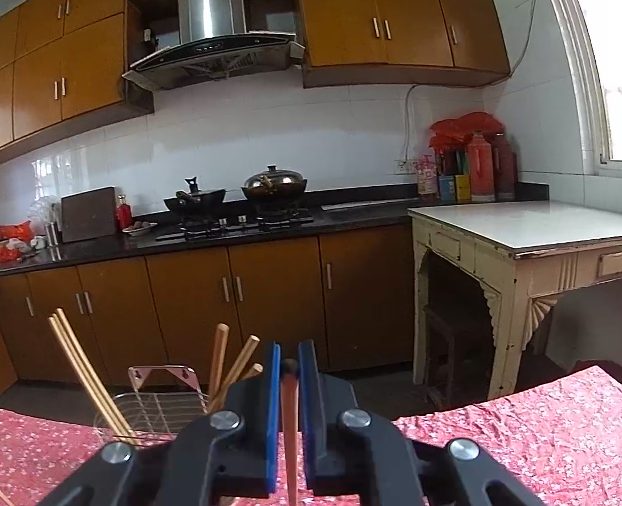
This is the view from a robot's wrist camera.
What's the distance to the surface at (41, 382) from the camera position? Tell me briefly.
Approximately 148 centimeters.

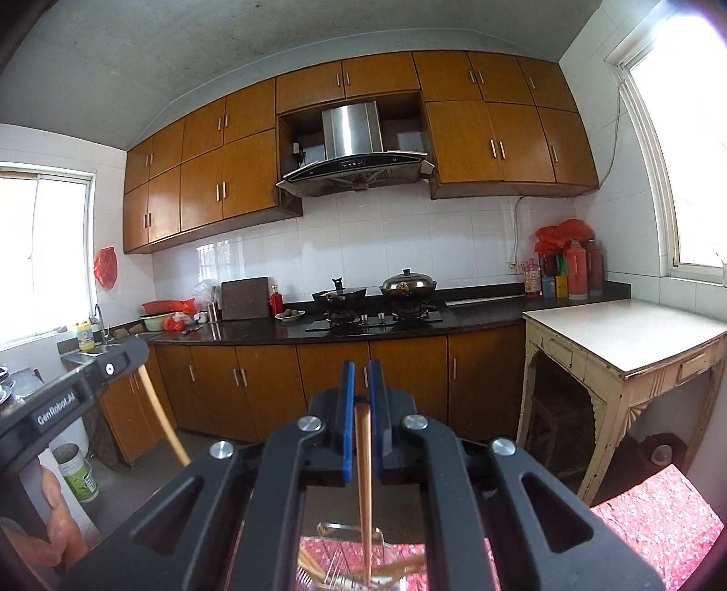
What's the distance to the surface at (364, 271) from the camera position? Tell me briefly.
Approximately 181 centimeters.

